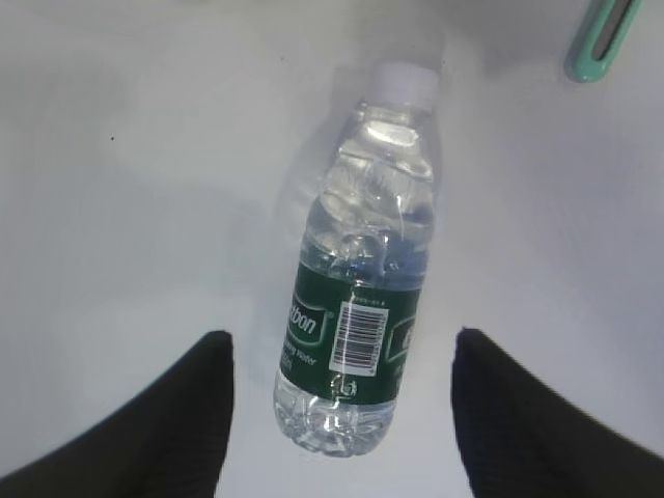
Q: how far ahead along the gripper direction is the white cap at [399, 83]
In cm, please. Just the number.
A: 12.5
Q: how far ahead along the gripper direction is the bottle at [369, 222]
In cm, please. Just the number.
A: 10.6
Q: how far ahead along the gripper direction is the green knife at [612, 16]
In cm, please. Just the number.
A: 15.3
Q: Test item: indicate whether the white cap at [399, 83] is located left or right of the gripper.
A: right
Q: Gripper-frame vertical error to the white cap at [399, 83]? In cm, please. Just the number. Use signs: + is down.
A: -5.4
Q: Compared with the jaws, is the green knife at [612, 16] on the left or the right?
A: right
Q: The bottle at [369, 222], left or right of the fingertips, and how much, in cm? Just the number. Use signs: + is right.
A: +1.3
